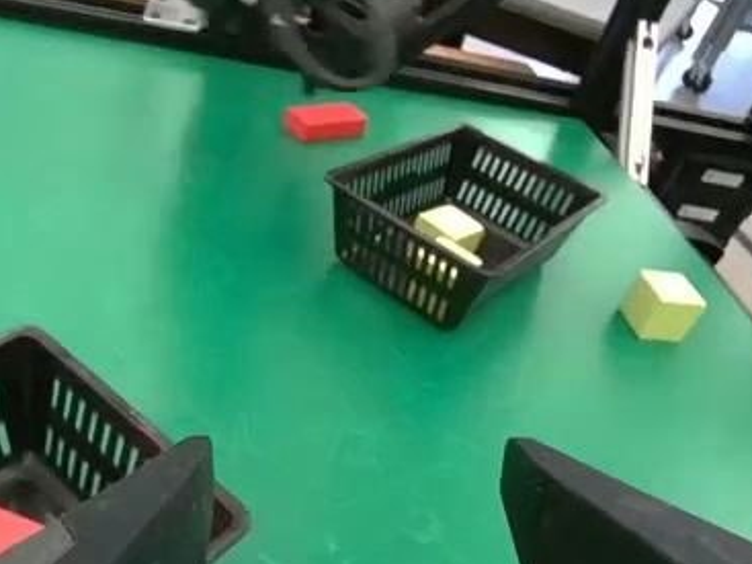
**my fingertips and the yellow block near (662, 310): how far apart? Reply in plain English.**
The straight-line distance between the gripper tips and the yellow block near (662, 310) is 35.2cm.

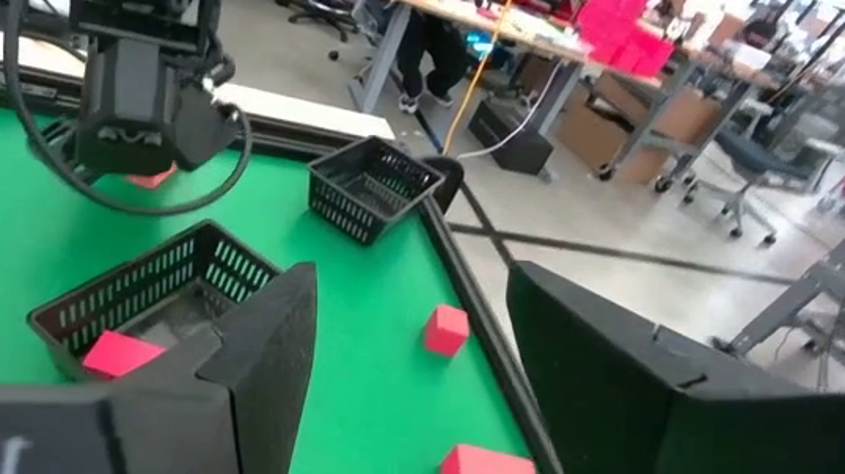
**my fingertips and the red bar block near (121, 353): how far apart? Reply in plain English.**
The straight-line distance between the gripper tips and the red bar block near (121, 353) is 29.3cm.

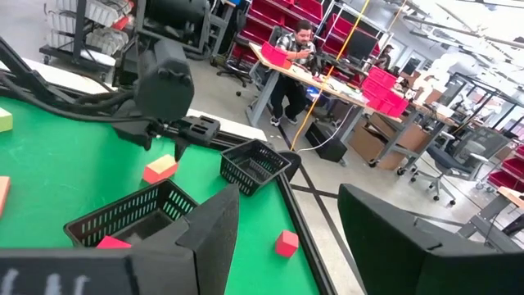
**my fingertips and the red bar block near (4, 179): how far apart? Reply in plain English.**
The straight-line distance between the gripper tips and the red bar block near (4, 179) is 41.2cm.

